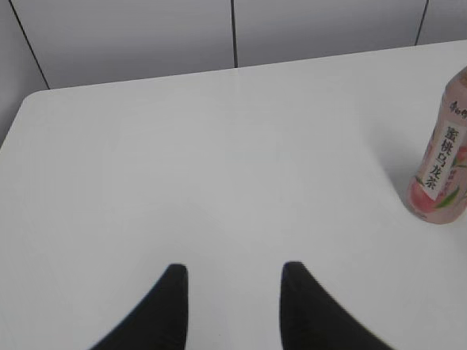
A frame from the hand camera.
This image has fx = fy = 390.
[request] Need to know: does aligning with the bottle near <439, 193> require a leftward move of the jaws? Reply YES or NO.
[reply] NO
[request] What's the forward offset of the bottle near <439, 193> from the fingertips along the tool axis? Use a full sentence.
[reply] The fingertips would come level with the bottle near <439, 193> after a forward move of 28.3 cm.
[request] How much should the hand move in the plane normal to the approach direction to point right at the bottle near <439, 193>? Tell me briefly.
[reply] It's 22.3 cm right and 9.3 cm down.
